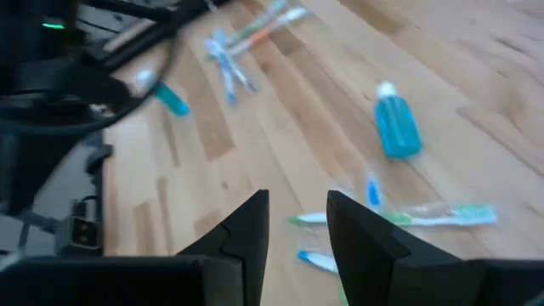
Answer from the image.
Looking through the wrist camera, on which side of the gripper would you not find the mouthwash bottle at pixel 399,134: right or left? left
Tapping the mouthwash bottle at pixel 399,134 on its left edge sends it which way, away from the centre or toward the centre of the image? away from the centre
